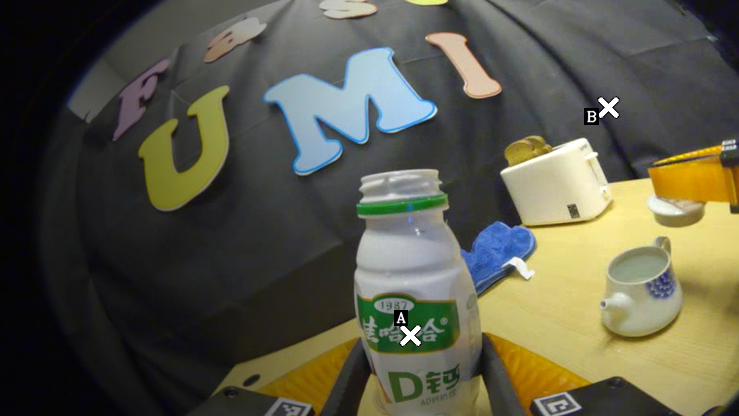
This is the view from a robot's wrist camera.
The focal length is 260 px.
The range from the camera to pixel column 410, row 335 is 8 centimeters.
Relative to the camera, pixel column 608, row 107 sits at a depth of 46 centimeters.
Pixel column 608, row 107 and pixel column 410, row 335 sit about 87 centimeters from each other.
